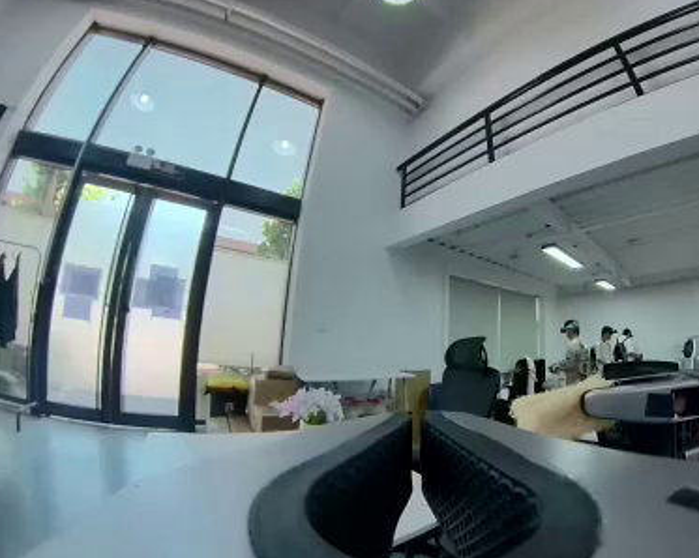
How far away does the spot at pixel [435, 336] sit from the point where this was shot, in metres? around 3.920 metres
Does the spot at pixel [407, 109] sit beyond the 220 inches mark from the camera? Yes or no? no
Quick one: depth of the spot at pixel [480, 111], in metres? around 2.705 metres
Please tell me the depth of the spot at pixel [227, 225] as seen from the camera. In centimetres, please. around 320.0 centimetres
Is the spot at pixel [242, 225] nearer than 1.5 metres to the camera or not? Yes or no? no
